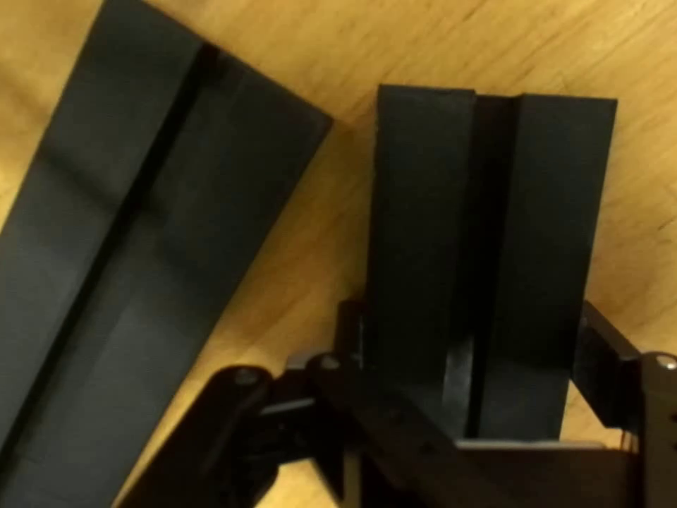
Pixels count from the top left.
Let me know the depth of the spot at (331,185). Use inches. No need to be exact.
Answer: 6 inches
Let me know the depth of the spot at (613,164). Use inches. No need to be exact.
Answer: 6 inches
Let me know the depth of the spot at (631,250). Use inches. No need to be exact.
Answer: 6 inches
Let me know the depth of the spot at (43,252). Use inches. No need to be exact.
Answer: 6 inches
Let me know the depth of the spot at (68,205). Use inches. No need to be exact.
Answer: 6 inches
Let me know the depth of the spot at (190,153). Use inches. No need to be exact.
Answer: 6 inches
